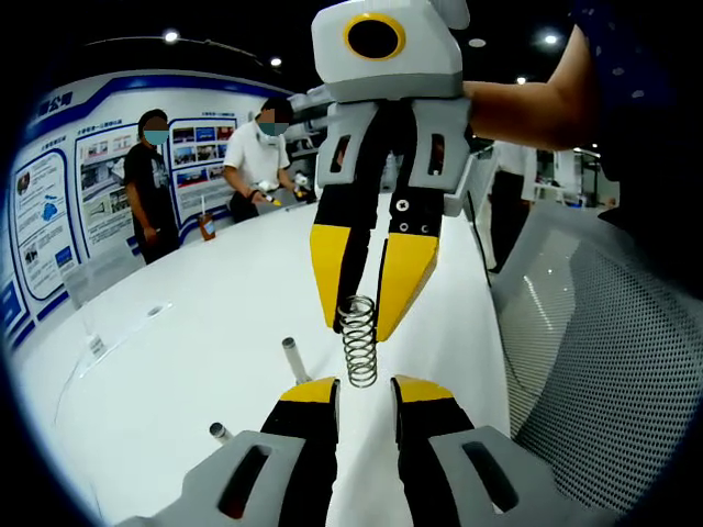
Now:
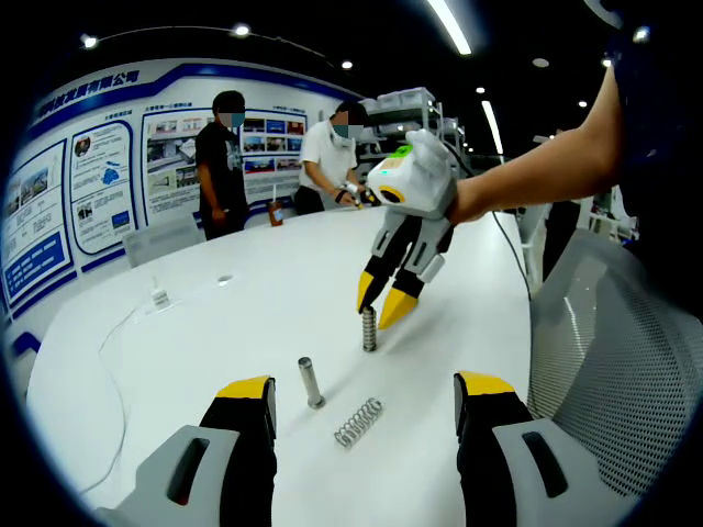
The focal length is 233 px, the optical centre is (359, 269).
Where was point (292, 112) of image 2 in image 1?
[221, 117]
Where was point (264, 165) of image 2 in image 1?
[196, 176]
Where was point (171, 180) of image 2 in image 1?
[107, 206]
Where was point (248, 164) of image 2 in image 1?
[180, 177]
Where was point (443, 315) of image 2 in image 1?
hidden
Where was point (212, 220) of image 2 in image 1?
[146, 243]
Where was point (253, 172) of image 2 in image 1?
[186, 185]
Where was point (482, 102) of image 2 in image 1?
hidden
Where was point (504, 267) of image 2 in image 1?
[459, 247]
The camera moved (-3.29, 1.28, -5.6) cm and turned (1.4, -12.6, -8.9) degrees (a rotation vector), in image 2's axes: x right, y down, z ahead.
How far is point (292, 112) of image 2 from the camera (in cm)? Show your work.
In image 1: (221, 117)
Lens distortion: too large to triangulate
Estimated depth: about 225.6 cm
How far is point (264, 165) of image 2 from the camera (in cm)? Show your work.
In image 1: (196, 176)
Lens distortion: too large to triangulate
Estimated depth: about 219.6 cm
